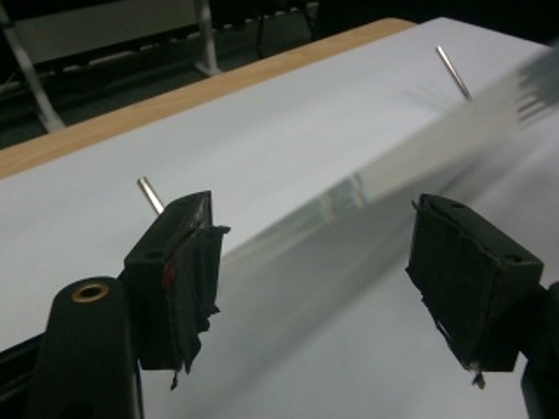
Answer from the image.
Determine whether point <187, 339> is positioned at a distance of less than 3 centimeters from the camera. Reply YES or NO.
NO.
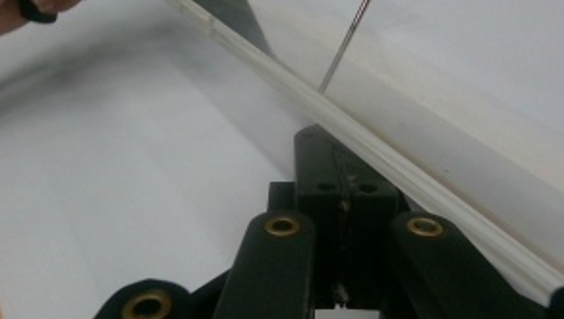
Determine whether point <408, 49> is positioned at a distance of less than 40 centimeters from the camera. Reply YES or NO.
YES.
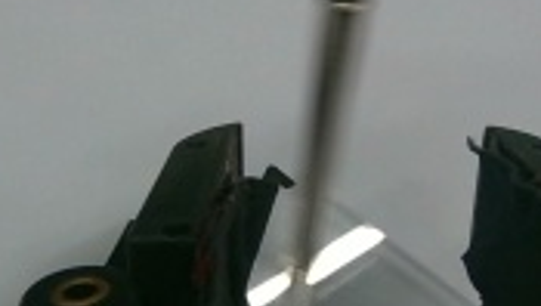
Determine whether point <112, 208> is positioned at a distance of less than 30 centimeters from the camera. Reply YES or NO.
YES.
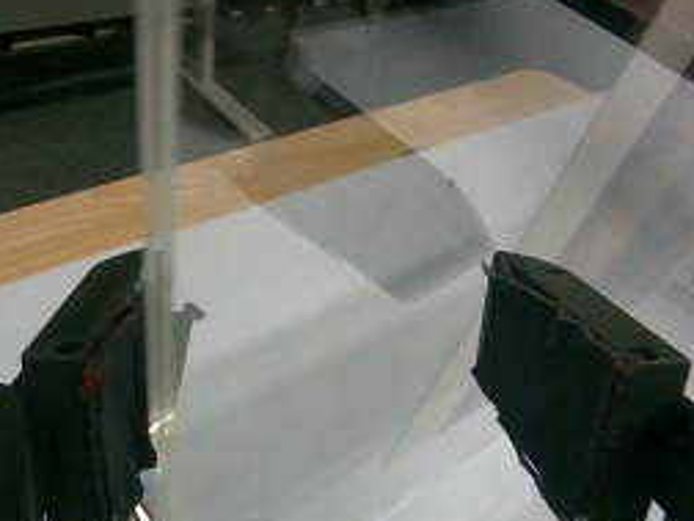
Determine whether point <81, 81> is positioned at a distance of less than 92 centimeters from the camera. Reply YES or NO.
NO.
